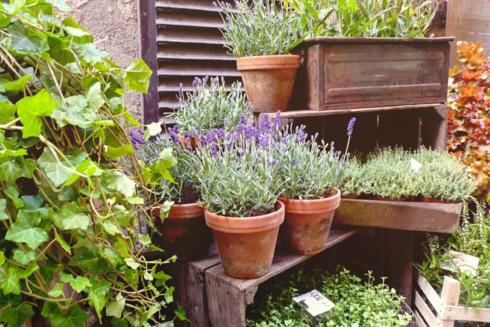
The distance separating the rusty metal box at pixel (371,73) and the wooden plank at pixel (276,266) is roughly 53.1 cm.
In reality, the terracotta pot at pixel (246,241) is 13.5 cm wide.
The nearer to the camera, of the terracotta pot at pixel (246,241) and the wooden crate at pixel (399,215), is the terracotta pot.
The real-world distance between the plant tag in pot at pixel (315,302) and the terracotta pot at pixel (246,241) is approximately 26.1 cm.
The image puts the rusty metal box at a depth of 132.0 cm.
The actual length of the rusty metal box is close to 36.0 cm.
